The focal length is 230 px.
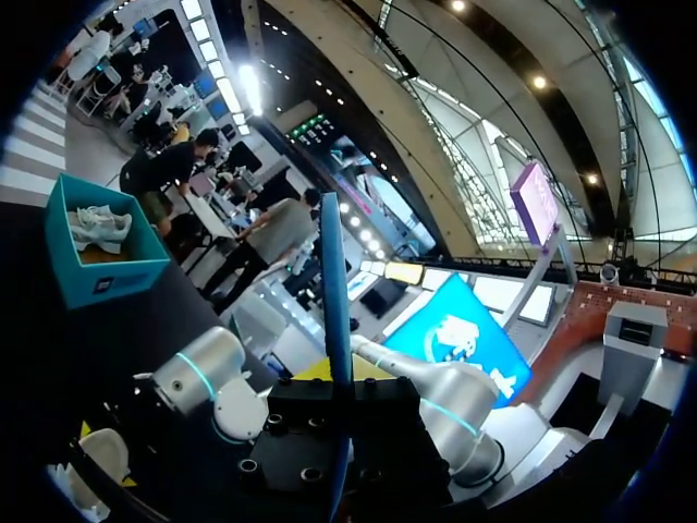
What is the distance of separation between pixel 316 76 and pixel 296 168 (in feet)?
9.487

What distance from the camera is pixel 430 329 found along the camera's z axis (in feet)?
4.131

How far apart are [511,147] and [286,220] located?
15.026 feet

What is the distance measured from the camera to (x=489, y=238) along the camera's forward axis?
5203mm

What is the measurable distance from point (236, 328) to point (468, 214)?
6.237 m

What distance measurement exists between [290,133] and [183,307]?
6488mm

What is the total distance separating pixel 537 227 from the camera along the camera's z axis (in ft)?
5.012

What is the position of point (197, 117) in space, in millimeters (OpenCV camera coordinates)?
(-3839, -3864, 4073)

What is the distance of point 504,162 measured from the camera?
3.803 m

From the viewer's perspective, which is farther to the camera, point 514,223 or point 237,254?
point 514,223

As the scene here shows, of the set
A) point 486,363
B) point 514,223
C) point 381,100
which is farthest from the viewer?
point 381,100

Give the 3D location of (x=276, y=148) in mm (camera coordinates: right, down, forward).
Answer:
(-2024, -3399, 5801)

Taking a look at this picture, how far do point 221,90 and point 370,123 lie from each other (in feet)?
14.381

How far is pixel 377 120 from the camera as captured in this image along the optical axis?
5086 millimetres

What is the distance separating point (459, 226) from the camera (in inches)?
234.26

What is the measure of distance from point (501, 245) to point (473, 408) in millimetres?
5651

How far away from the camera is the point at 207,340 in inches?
13.54

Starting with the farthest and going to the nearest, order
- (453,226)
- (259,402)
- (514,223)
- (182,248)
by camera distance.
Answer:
(453,226) > (514,223) > (182,248) > (259,402)

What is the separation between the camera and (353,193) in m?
6.329

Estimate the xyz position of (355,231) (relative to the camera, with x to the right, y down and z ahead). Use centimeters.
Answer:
(26.1, -100.6, 652.1)

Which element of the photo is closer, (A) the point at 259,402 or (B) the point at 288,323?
(A) the point at 259,402

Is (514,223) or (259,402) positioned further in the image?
(514,223)

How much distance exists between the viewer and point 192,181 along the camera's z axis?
1.833 meters
